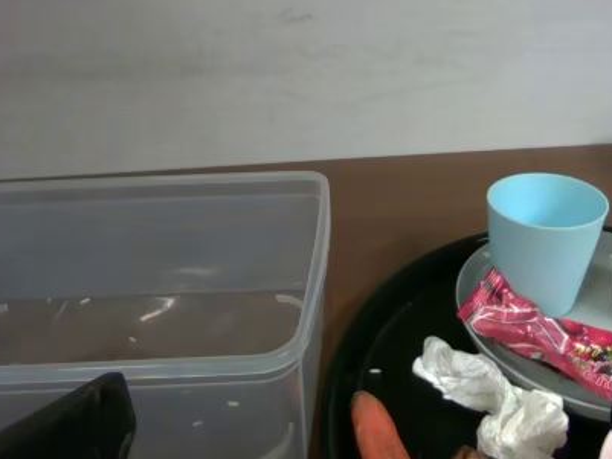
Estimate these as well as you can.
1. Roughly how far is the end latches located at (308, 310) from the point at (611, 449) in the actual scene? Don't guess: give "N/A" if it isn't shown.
N/A
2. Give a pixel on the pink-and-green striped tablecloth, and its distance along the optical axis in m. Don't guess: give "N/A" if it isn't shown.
N/A
3. So is the point at (420, 429) further from the camera than 0.4 m, would you say? Yes or no?
No.
